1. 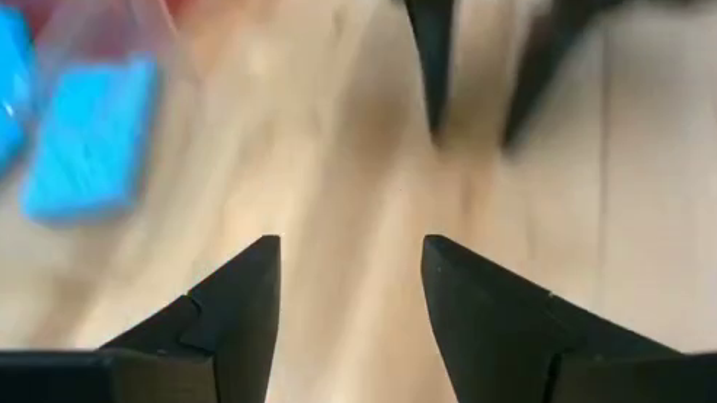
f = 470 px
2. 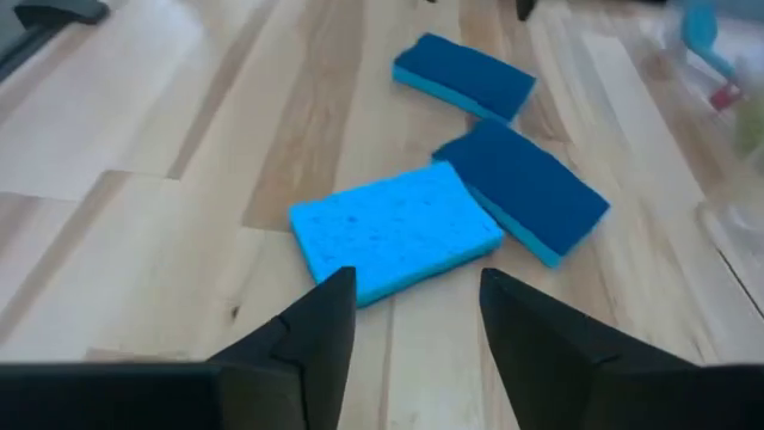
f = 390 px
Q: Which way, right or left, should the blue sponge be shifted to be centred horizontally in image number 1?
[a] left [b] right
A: b
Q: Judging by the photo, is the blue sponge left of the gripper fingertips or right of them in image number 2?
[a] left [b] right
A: b
